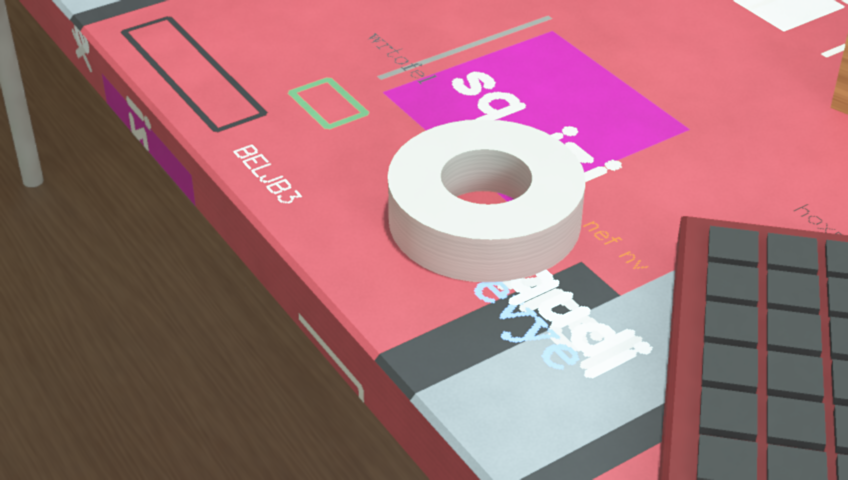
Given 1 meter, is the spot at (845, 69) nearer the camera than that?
Yep
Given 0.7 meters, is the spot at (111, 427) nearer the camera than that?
Nope
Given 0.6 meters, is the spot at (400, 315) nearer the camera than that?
Yep
